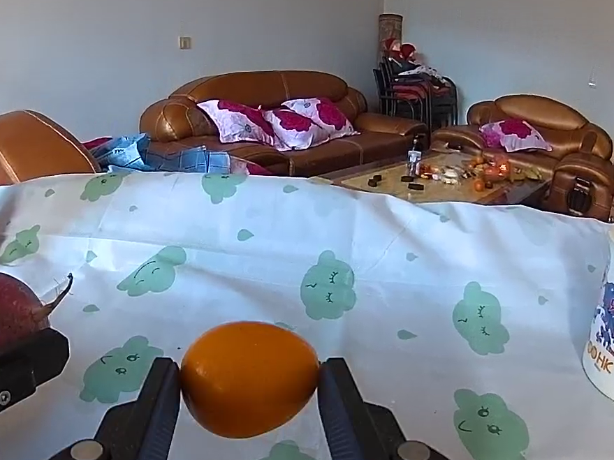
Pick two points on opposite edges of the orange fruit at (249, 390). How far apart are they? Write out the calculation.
Actual size ≈ 3.4 cm
Edge pixels: (249, 322), (249, 437)
Size in the image = 437 − 322 = 115 px
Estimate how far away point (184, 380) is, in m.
0.12
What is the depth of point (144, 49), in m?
2.53
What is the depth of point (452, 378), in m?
0.23
